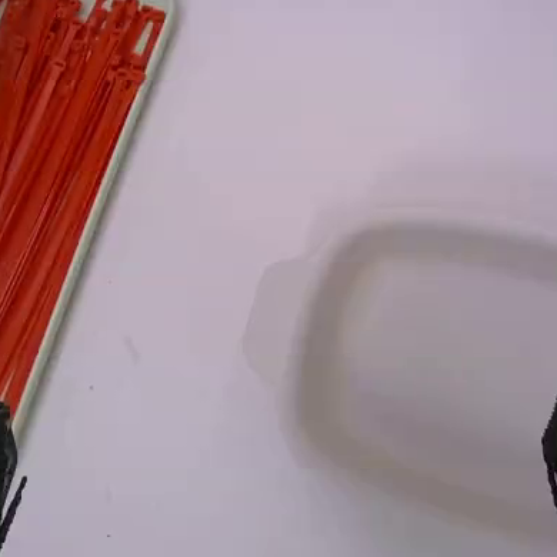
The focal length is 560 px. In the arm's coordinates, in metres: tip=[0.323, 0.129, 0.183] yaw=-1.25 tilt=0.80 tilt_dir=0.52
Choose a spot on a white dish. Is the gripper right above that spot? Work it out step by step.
White dish: at (314, 347)
Where the gripper would land: (368, 418)
Gap right in the picture ≈ -0.024 m
Gap up in the picture ≈ 0.035 m
Picture right, in the arm's axes = (cos(yaw), sin(yaw)) = (cos(-1.25), sin(-1.25)) = (0.315, -0.949)
Picture up, in the arm's axes = (-sin(yaw), cos(yaw)) = (0.949, 0.315)
Move = gap right × picture right + gap up × picture up = -0.024 × (0.315, -0.949) + 0.035 × (0.949, 0.315) = (0.026, 0.034) m
Target = tip + move = (0.323, 0.129) + (0.026, 0.034) = (0.349, 0.163) m
Length of the move = √(0.026² + 0.034²) = 0.043 m
Lined up (within 0.02 m)? 0.043 ≥ 0.02, so no
